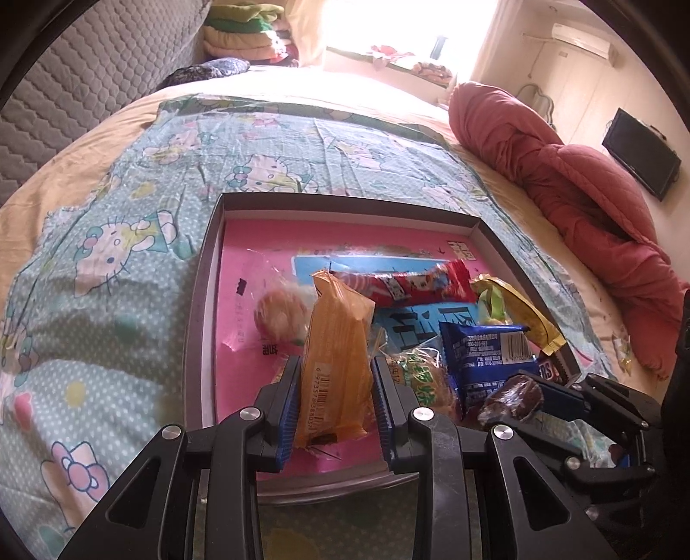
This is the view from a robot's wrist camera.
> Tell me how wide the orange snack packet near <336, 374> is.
~27 millimetres
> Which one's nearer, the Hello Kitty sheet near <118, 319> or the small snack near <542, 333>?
The Hello Kitty sheet
